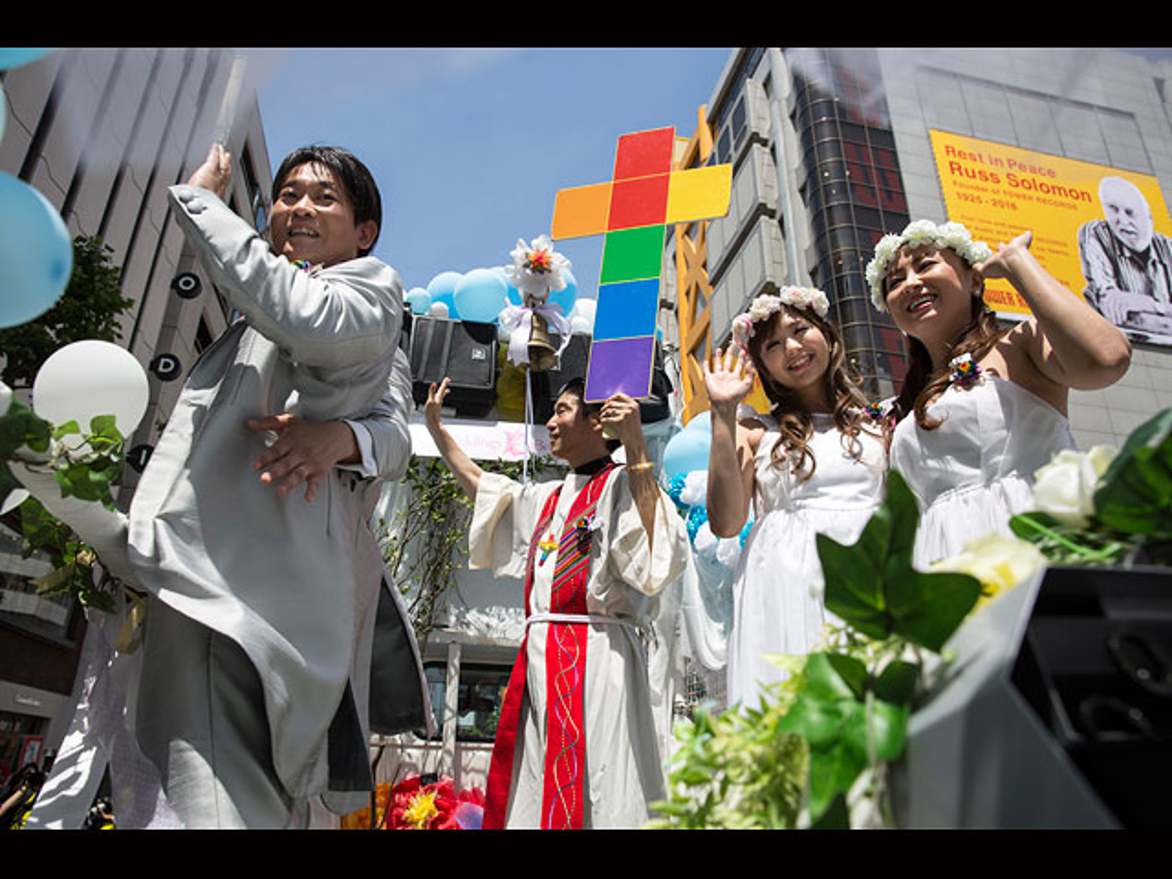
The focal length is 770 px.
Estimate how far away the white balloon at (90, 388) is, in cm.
181.9
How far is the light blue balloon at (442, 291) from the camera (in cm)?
588.3
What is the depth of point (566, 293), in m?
5.270
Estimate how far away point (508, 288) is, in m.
5.848
